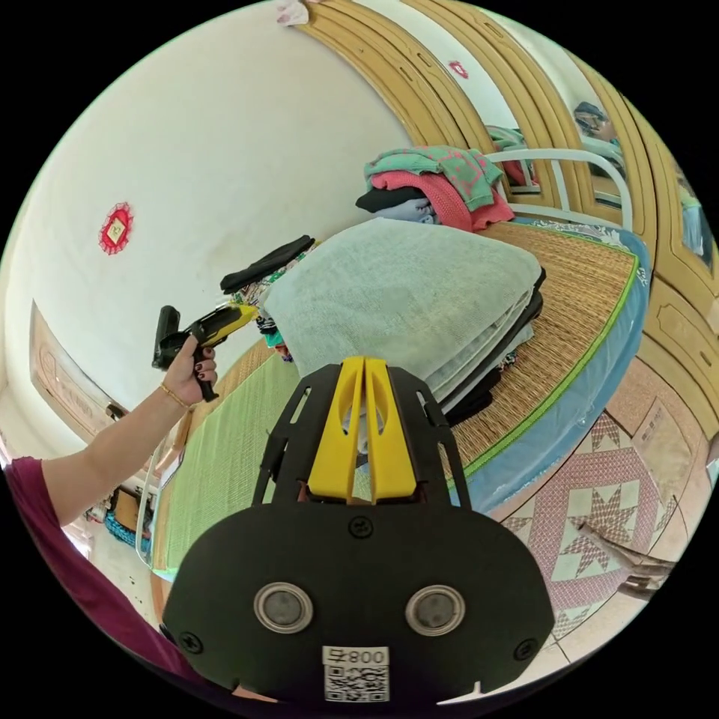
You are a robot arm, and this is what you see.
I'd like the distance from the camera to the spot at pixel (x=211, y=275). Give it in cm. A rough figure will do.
92

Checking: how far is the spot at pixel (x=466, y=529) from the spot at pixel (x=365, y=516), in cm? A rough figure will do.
3

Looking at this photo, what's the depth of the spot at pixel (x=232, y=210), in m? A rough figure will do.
0.78

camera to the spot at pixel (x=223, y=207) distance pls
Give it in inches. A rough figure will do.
29

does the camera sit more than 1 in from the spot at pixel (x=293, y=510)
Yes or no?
Yes.

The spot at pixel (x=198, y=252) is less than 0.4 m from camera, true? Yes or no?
No.

